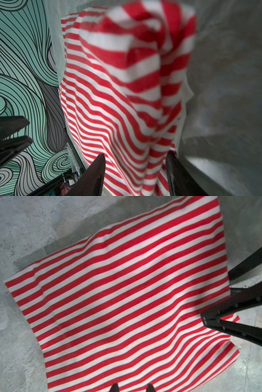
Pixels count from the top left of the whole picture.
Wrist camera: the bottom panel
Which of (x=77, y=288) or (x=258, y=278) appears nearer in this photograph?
(x=77, y=288)

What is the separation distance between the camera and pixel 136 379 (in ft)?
0.487

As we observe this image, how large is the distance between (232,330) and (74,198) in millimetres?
194

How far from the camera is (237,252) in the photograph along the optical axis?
176 millimetres

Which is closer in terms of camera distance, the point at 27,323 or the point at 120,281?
the point at 120,281

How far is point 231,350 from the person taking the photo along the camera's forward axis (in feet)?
0.511

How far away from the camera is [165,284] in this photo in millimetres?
142

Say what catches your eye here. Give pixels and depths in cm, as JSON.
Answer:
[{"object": "flat cloth", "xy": [118, 300], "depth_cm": 14.3}]

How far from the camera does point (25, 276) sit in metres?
0.150

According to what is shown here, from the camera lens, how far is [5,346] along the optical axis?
0.166 m

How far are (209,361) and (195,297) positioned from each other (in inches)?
2.83

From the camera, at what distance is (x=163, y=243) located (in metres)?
0.138

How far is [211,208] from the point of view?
13.5 cm

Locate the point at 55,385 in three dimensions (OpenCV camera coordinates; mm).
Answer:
(-80, 92, 147)

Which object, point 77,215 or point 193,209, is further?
point 77,215

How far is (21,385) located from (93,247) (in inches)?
7.17

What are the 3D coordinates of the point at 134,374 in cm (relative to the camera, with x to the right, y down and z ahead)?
(0.4, 8.1, 14.7)

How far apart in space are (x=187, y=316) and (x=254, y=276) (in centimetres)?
11.0
